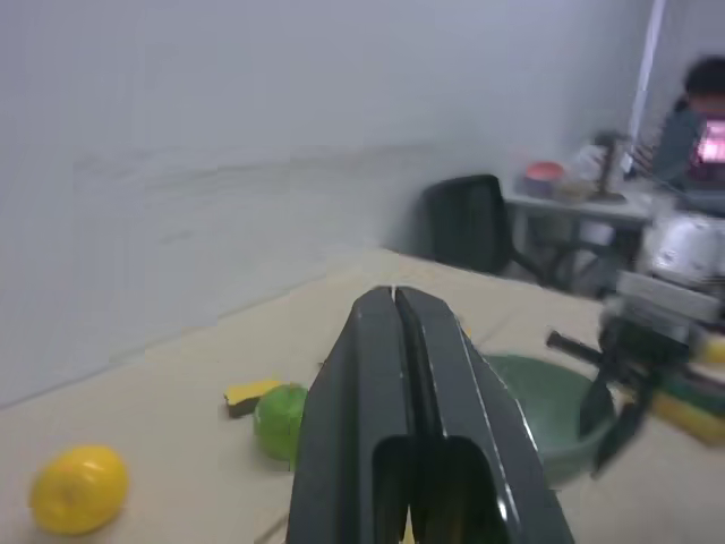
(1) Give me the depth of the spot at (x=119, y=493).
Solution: About 362 mm from the camera.
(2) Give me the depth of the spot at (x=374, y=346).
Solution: About 71 mm from the camera.
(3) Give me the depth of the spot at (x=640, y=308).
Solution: About 284 mm from the camera.
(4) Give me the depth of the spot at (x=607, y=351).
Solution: About 300 mm from the camera.
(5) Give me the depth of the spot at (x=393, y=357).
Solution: About 70 mm from the camera.
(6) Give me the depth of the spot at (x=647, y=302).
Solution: About 282 mm from the camera.
